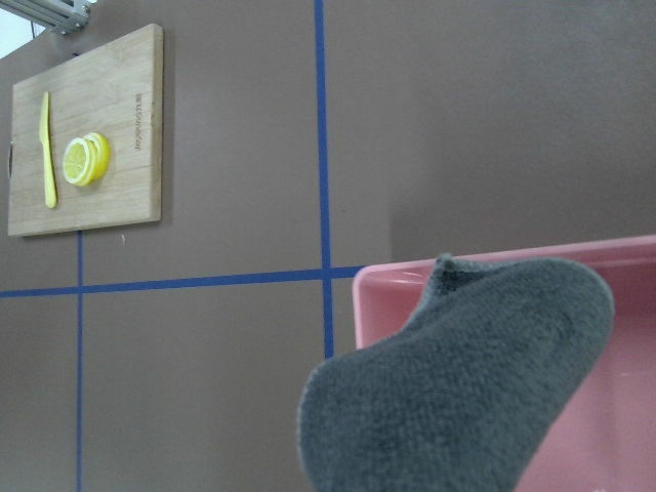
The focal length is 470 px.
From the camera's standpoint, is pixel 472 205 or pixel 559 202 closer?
pixel 559 202

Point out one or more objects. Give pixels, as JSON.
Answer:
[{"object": "cloth", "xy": [461, 380]}]

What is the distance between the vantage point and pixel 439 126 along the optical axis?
39.5 centimetres

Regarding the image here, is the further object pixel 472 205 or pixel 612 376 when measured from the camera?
pixel 472 205

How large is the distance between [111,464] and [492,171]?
568 mm

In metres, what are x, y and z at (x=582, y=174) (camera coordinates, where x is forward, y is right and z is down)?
(0.339, 0.181, -0.050)

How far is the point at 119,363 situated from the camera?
596 mm

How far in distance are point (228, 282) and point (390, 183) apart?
0.208 meters

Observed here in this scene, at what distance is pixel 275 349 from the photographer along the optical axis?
1.547 feet

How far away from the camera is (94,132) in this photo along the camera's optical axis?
0.602 meters

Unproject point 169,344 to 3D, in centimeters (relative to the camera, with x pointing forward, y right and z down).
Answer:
(55.0, -18.5, 11.7)

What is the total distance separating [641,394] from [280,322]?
0.300 m

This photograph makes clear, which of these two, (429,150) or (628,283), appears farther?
(429,150)

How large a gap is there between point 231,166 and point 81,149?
227 mm

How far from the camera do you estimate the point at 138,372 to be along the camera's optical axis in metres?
0.575

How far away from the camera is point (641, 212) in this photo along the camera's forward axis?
319 mm

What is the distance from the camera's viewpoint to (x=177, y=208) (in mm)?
553

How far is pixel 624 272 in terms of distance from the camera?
31.9 centimetres
